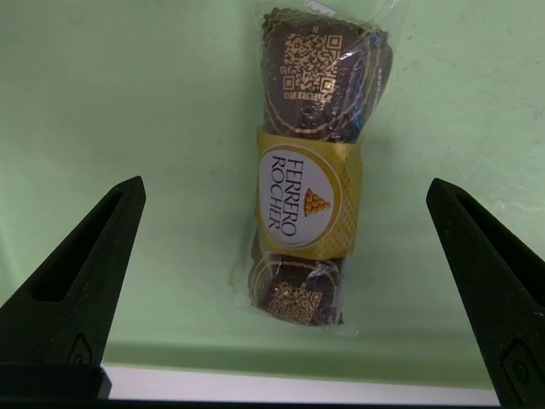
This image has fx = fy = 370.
Query: Distance from the Ferrero Rocher pack at (307,193) to the spot at pixel (515,197)? Answer in a sentence.
Result: It comes to 9.1 centimetres.
Query: Please tell me the depth of the spot at pixel (522,359) as seen from the camera. Answer in a sentence.
Result: It's about 7.5 centimetres away.
Query: What depth would a depth sensor at the camera report for the Ferrero Rocher pack at (307,193)? Answer in a sentence.
Result: I'd say 12.5 centimetres.
Query: Tell me the distance from the viewpoint to the spot at pixel (164,393). Tell me briefly.
Result: Close to 21.7 centimetres.
Query: what depth is the spot at pixel (544,364) at
Answer in a sentence.
Result: Its depth is about 6.9 centimetres.
Query: Is the spot at pixel (157,67) or is the spot at pixel (124,247) the farther one from the camera? Answer in a sentence.
Result: The spot at pixel (157,67) is the more distant one.
Query: How far away does the spot at pixel (226,99) sit from the point where this was shot? Tell me briefly.
Result: Around 15.5 centimetres.
Query: Depth estimate for the spot at pixel (515,197), please. Answer in a sentence.
Result: Its depth is about 15.3 centimetres.
